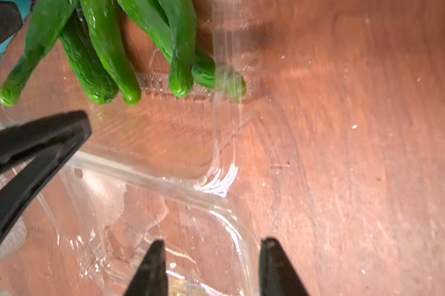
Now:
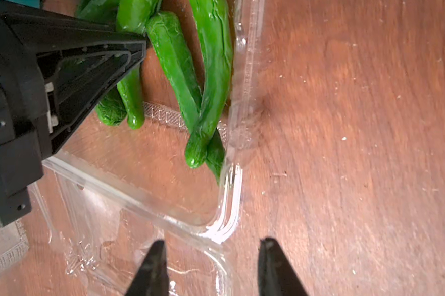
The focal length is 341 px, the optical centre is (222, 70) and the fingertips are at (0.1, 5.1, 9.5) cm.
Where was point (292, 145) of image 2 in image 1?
[295, 133]
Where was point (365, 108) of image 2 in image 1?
[379, 92]
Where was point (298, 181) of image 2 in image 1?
[302, 172]
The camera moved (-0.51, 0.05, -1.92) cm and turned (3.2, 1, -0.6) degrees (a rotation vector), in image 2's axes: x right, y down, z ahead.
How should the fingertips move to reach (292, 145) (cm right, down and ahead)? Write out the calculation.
Same point in image 1: (295, 133)
Lens distortion: small
Corrected for the turn = (295, 133) rotated by (-3.2, -1, 0.6) degrees = (289, 153)
Parallax in y = 153 - 145 = 8 px, too small to triangulate
Depth by eye ~ 17.8 cm
Right of the camera ~ 3.6 cm
Down from the camera ~ 3.7 cm
Offset = (right, down, depth) - fingertips = (3.6, 3.7, 17.8) - (0.1, 5.1, 9.5) = (3.5, -1.4, 8.3) cm
Between the fingers? no
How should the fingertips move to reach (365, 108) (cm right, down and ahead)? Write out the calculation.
Same point in image 1: (379, 92)
Lens distortion: small
Corrected for the turn = (379, 92) rotated by (-3.2, -1, 0.6) degrees = (372, 113)
Parallax in x = 372 - 365 = 7 px, too small to triangulate
Depth by eye ~ 15.7 cm
Right of the camera ~ 6.6 cm
Down from the camera ~ 1.6 cm
Offset = (right, down, depth) - fingertips = (6.6, 1.6, 15.7) - (0.1, 5.1, 9.5) = (6.5, -3.5, 6.2) cm
Between the fingers? no
